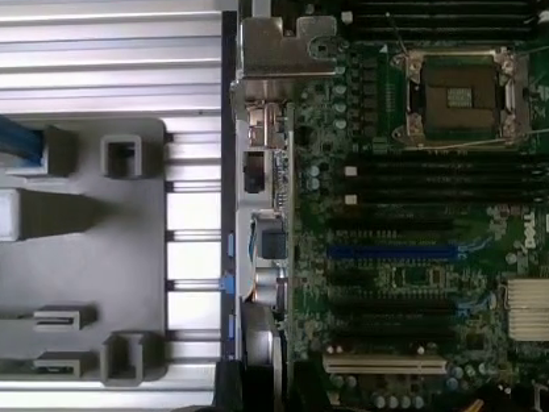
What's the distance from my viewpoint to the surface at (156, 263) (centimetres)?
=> 40.5 centimetres
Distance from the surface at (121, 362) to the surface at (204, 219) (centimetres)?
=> 12.5 centimetres
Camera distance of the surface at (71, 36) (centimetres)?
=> 40.9 centimetres
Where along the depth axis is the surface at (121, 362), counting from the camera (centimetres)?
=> 38.1 centimetres
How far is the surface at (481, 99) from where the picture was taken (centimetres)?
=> 40.4 centimetres
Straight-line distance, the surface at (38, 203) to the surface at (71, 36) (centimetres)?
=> 18.2 centimetres
